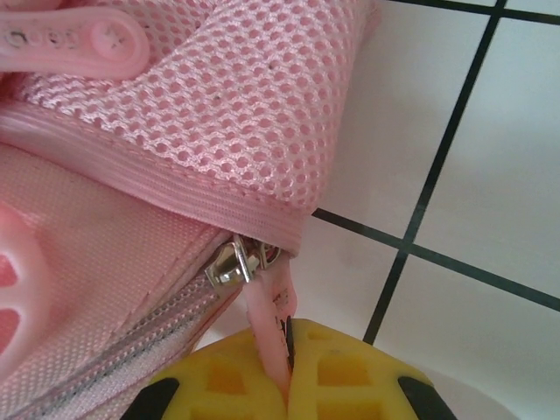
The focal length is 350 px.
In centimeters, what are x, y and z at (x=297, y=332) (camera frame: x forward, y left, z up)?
(8.7, -0.4, -3.0)

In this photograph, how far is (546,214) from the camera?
0.116 meters

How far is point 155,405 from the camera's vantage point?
6.2 cm

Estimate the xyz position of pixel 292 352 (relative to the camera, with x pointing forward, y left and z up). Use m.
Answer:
(0.080, -0.003, -0.032)

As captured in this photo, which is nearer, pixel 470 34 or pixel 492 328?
pixel 492 328

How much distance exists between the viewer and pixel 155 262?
2.90 inches

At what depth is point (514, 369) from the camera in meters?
0.112

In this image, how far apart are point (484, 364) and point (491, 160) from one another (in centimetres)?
7.1

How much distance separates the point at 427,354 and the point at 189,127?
108 mm

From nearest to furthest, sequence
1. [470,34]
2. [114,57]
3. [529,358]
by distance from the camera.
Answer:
[114,57]
[529,358]
[470,34]

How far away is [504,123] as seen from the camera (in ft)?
0.414

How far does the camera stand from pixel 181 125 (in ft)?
0.243

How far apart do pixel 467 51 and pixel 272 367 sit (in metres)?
0.138

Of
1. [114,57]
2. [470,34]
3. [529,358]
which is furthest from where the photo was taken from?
[470,34]

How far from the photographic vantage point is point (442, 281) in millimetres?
123

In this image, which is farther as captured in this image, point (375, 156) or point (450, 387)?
point (375, 156)

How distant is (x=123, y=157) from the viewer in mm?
72

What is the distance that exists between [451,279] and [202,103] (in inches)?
4.03

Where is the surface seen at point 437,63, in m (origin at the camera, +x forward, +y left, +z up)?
(0.138, -0.063, 0.060)

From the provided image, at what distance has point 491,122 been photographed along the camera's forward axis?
12.8cm

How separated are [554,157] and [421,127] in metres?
0.045

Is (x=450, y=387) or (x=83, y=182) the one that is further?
(x=450, y=387)

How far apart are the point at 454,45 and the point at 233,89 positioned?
108 millimetres
